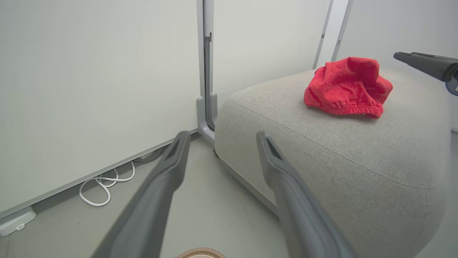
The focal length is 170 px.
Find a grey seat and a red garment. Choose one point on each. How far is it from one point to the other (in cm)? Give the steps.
Grey seat: pixel (371, 163), depth ≈ 30.1 cm
Red garment: pixel (347, 90), depth ≈ 39.1 cm
Gap in the image plane ≈ 14.7 cm
Depth gap = 39.1 - 30.1 = 9.0 cm
Straight-line distance = √(gap in the image plane² + depth gap²) = √(14.7² + 9.0²) = 17.2 cm
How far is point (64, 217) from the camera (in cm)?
53.0
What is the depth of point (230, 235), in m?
0.510
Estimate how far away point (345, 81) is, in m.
0.394
